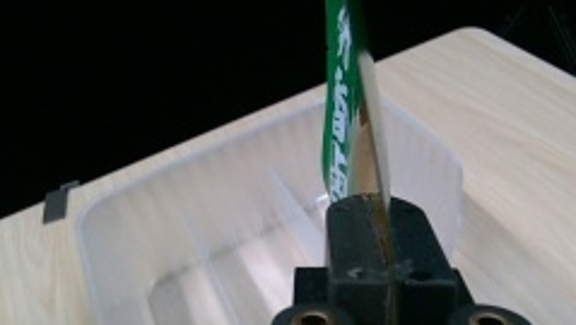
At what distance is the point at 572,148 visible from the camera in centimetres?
44.9

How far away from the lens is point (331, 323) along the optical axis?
6.8 centimetres

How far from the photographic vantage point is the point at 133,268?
0.401 meters

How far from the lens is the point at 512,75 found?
1.803ft

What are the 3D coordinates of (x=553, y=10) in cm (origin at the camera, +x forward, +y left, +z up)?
(136.4, -69.8, 39.9)

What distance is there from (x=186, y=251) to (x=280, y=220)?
0.267 ft

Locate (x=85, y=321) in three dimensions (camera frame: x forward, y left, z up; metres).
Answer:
(0.406, 0.156, -0.124)

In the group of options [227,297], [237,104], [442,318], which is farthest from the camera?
[237,104]

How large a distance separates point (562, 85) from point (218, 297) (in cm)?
39.8

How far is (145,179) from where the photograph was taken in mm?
380

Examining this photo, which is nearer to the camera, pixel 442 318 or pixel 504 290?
pixel 442 318

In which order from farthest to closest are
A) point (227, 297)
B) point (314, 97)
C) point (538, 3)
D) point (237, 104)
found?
point (538, 3) → point (237, 104) → point (314, 97) → point (227, 297)

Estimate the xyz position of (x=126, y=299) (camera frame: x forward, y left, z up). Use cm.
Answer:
(37.6, 11.5, -9.9)

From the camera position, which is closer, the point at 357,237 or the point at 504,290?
the point at 357,237

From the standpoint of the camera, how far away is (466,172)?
0.452m

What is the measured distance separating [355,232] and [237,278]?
1.092 feet

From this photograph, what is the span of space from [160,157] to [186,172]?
0.177m

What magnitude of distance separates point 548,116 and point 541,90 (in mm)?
45

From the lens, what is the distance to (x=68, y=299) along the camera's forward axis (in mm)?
427

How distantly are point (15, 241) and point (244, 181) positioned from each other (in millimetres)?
239

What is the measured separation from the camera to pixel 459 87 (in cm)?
55.0

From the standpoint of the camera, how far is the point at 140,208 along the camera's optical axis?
38.7 cm
